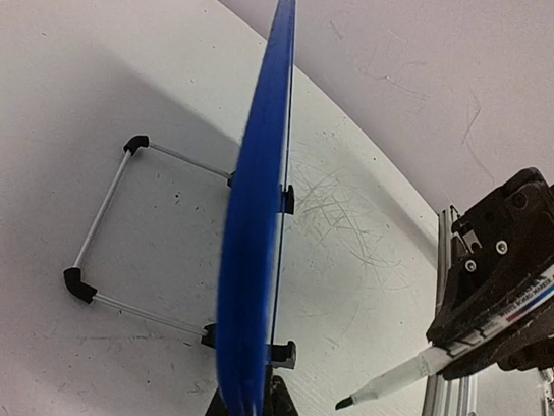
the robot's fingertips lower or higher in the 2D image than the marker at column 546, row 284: lower
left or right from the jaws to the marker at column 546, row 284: right
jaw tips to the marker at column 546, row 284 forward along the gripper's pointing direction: 0.016 metres
